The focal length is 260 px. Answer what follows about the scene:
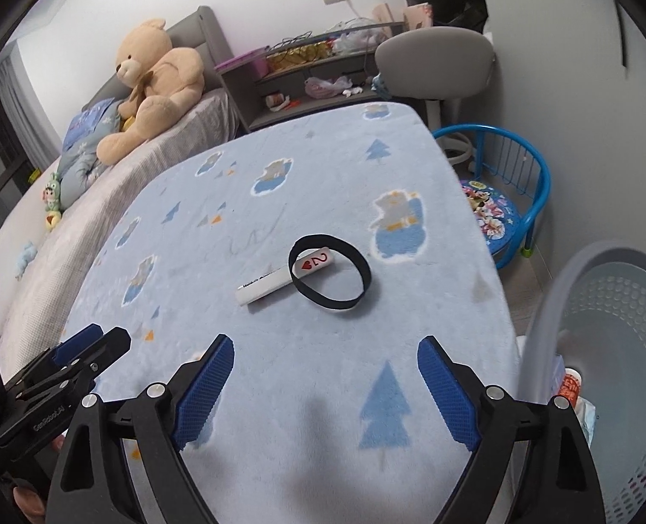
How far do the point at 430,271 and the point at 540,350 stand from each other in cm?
10.2

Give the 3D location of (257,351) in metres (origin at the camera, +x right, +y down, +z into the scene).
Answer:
(-0.050, 0.068, 0.188)

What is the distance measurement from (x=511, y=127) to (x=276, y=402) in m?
0.860

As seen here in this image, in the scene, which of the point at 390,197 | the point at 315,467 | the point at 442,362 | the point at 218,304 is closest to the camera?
the point at 442,362

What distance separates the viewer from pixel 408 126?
0.344m

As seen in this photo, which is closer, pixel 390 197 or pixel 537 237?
pixel 390 197

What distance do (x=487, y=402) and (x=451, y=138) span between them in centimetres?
106.5

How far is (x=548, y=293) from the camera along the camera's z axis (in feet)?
0.405

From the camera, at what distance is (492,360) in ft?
0.433

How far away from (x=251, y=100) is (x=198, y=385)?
4.394ft

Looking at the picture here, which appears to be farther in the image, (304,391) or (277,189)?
(277,189)

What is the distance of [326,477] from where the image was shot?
0.118 meters

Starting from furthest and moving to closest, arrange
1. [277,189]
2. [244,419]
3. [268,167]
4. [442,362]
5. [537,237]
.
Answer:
[537,237], [268,167], [277,189], [244,419], [442,362]

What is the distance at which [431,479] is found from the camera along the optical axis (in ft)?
0.328

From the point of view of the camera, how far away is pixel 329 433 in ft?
0.447

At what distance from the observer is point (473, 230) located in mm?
197

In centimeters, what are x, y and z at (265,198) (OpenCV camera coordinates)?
(-7.2, -8.0, 31.8)

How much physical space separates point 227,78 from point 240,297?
1124mm

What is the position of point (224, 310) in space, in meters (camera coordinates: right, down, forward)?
(-0.090, 0.044, 0.223)

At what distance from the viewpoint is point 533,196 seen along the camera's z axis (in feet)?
1.615

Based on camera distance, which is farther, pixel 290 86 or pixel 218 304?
pixel 290 86

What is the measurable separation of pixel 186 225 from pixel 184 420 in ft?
1.120

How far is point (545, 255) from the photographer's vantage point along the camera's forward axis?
0.516 m
